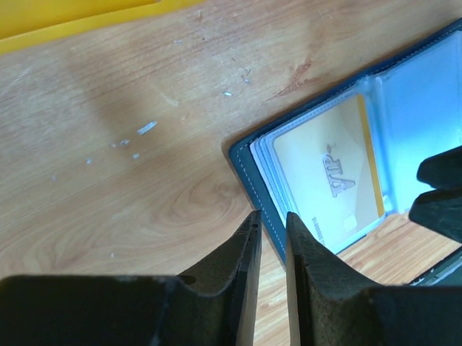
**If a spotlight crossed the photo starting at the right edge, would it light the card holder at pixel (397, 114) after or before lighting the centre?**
before

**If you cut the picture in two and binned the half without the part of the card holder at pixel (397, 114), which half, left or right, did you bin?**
left

